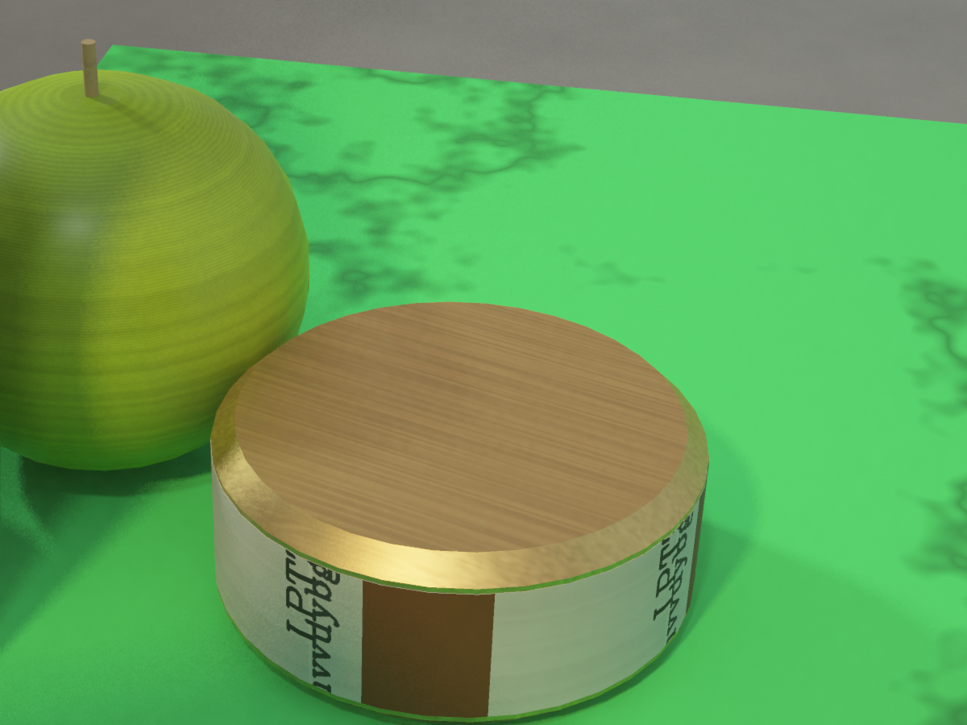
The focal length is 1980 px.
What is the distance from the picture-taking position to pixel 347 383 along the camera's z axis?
34.4 cm

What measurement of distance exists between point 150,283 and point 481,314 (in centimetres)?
6.3

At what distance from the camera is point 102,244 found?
0.34 meters

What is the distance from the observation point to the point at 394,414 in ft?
1.10

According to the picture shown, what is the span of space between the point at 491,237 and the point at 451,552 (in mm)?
172

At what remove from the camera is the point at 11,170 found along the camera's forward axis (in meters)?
0.34

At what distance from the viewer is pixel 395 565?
12.00 inches

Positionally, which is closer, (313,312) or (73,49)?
(313,312)

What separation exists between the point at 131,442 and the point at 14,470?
1.44 inches

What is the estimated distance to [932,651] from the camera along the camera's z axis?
344mm

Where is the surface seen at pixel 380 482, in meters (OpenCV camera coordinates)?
(-0.017, 0.019, 0.319)

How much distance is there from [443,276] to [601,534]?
0.488 feet

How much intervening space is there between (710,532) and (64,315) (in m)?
0.12

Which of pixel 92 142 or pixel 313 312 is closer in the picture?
pixel 92 142

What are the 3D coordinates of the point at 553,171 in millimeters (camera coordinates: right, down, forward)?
(18, -48, 498)

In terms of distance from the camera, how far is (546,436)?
33.3 cm

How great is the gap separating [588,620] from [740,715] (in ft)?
0.11

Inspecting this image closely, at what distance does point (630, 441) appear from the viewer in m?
0.33

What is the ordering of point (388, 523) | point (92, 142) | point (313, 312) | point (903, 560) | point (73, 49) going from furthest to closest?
point (73, 49) > point (313, 312) > point (903, 560) > point (92, 142) > point (388, 523)

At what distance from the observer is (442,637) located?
1.012ft

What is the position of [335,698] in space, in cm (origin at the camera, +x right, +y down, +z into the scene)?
(-2.4, 5.4, 32.1)

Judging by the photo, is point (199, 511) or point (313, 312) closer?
point (199, 511)

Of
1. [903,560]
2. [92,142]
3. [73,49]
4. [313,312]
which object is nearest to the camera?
[92,142]
